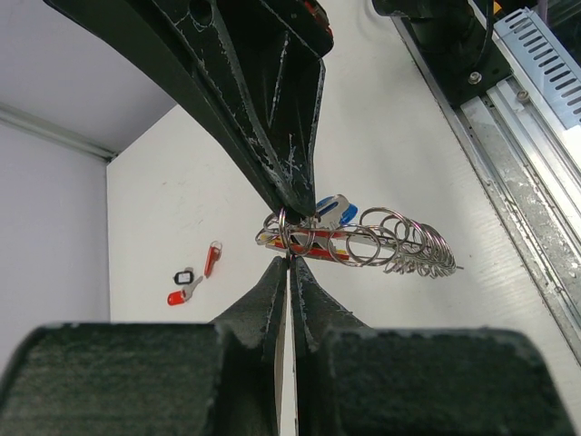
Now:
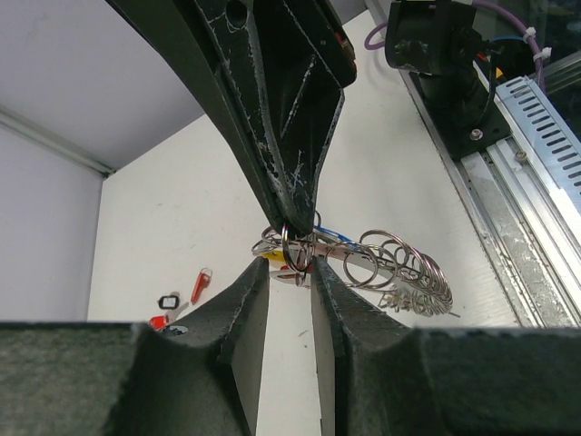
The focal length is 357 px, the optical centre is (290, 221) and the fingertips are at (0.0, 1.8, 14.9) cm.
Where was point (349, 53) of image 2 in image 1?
[321, 19]
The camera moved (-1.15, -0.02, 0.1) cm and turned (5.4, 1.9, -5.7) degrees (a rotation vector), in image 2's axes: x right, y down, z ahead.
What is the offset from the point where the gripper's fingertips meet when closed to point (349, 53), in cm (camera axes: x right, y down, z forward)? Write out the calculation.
In image 1: (321, 19)
Lens distortion: small
With the camera's turn undone = (321, 19) rotated by (-5.4, -1.9, 5.7) degrees = (325, 65)
Shift in x = 325 - 349 = -24 px
Pixels from centre = 325 - 290 = 35 px
Depth = (focal length · move right - pixels from centre · move ahead) / shift = (357 · (-1.15) - 35 · 0.1) / (-24) = (-410.55 - 3.5) / (-24) = -414.05 / (-24) = 17.3 cm
Right of the camera = (x - centre x) · depth / focal length = (349 - 290) · 17.3 / 357 = 2.9 cm
Down from the camera = (y - centre y) · depth / focal length = (53 - 221) · 17.3 / 357 = -8.1 cm
From the fingertips = (right, down, depth) - fingertips = (2.9, -8.1, 17.3) - (0.0, 1.8, 14.9) = (2.9, -9.9, 2.4) cm
Between the fingers? no
